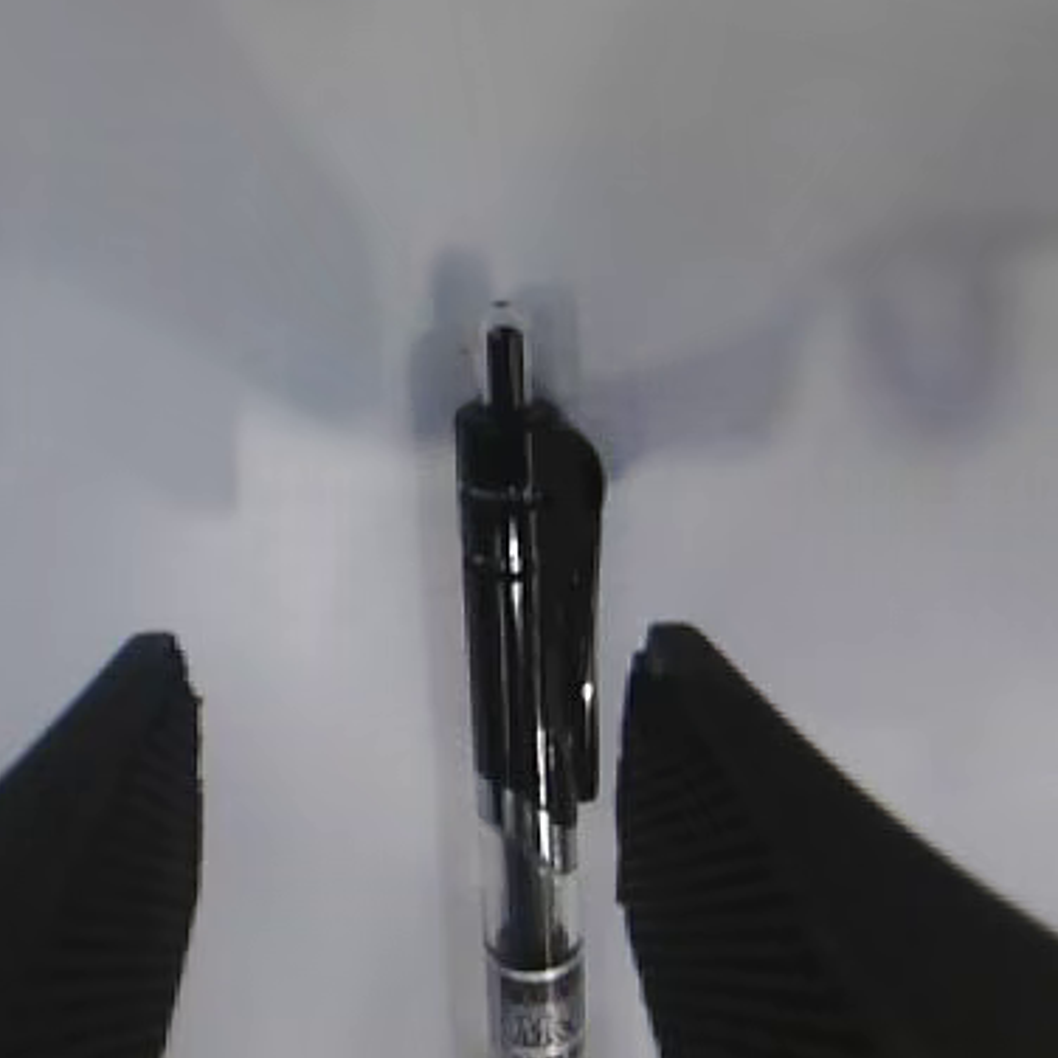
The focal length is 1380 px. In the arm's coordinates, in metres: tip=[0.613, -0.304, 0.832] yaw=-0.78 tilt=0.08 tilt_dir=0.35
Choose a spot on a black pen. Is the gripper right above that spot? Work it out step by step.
Black pen: pixel (527, 687)
Going straight down, the gripper lands at: (386, 494)
Gap right in the image ≈ 0.015 m
Gap up in the image ≈ -0.019 m
Image right, in the arm's axes = (cos(yaw), sin(yaw)) = (cos(-0.78), sin(-0.78)) = (0.711, -0.703)
Image up, in the arm's axes = (-sin(yaw), cos(yaw)) = (0.703, 0.711)
Move = gap right × image right + gap up × image up = 0.015 × (0.711, -0.703) + (-0.019) × (0.703, 0.711) = (-0.003, -0.024) m
New position = tip + move = (0.613, -0.304) + (-0.003, -0.024) = (0.610, -0.328) m
Distance to move = √((-0.003)² + (-0.024)²) = 0.024 m
Lined up (within 0.02 m)? 0.024 ≥ 0.02, so no
